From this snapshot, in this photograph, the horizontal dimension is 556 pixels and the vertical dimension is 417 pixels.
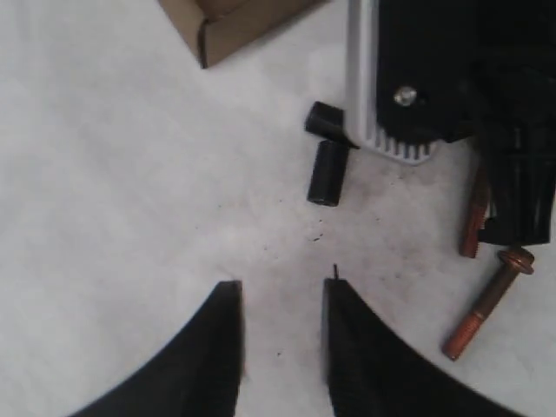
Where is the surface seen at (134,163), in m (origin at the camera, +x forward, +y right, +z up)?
(0.240, -0.080, 0.015)

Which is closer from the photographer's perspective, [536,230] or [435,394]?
[435,394]

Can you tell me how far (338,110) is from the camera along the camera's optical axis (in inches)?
9.32

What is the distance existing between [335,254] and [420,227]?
5.3 cm

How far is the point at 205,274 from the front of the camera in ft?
0.773

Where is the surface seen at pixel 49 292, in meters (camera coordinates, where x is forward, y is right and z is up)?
(0.226, -0.120, -0.053)

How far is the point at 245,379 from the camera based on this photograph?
23.0 centimetres

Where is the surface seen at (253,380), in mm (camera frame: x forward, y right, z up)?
(231, -14, -102)

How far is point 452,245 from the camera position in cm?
25.4

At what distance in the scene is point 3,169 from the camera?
231 millimetres

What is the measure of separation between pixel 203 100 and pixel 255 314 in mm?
125

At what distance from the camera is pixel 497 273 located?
0.825 ft

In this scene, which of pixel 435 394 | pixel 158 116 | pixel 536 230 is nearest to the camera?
pixel 435 394

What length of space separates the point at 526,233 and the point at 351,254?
9.2 centimetres

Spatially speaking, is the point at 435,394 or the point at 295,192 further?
the point at 295,192

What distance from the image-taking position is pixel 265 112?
0.252 metres

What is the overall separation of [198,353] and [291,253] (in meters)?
0.165

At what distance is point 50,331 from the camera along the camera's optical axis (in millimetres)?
223

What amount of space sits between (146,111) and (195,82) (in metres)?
0.033

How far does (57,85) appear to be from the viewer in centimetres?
24.1

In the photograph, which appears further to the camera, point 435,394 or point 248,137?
point 248,137

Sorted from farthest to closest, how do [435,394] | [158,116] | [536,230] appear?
[158,116] → [536,230] → [435,394]

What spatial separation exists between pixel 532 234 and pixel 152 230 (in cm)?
18.4
